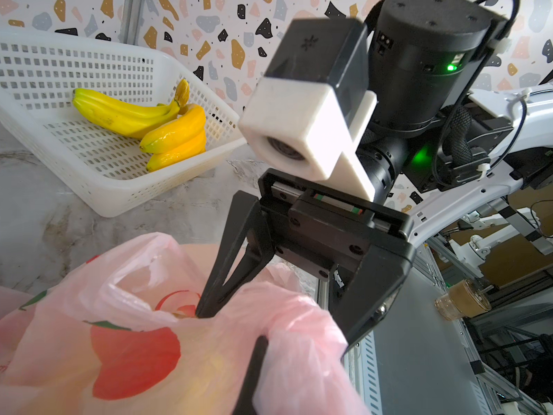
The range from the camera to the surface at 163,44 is 26 inches.
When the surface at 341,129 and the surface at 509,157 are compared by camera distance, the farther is the surface at 509,157.
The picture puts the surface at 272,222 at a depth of 7 inches.
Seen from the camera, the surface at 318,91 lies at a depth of 3 inches.
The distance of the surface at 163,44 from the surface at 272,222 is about 28 inches.
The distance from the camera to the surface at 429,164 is 8 inches.
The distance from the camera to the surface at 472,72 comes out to 6 inches.
